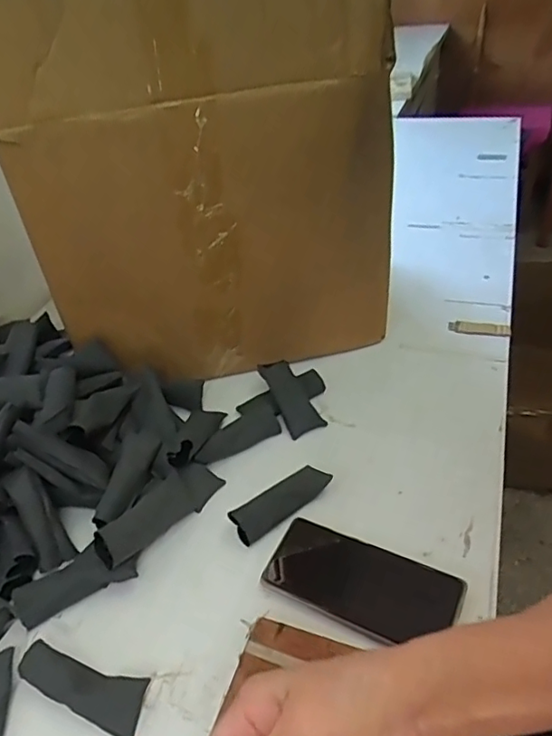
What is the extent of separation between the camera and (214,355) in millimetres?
715

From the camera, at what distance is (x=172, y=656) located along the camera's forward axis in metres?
0.463

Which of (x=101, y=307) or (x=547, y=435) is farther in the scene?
(x=547, y=435)

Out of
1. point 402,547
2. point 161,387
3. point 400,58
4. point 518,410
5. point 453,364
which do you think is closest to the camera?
point 402,547

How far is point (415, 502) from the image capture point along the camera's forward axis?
1.837 ft

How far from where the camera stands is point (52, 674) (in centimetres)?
44.4

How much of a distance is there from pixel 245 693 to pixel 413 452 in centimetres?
38.2

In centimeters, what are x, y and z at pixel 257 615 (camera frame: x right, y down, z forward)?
(-1.6, 20.9, 47.8)

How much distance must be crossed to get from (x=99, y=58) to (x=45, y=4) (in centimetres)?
7.8

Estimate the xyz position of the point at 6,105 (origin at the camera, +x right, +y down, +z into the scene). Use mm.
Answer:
(-236, -231, 497)

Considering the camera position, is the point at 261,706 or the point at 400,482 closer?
the point at 261,706

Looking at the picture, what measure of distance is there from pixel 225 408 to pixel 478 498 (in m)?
0.292

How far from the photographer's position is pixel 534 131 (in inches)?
73.29

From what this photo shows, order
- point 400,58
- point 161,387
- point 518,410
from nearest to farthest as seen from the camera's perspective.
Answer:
point 161,387 → point 518,410 → point 400,58

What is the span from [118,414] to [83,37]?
0.366 meters

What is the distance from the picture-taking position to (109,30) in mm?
517

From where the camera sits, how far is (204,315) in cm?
67.8

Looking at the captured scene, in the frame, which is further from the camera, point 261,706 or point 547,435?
point 547,435

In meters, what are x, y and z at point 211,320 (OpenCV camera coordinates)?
(-0.078, -0.058, 0.686)

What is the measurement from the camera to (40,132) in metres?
0.509

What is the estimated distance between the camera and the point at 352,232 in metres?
0.690

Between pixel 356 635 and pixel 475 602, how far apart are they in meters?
0.103

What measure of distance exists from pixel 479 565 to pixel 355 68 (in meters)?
0.471
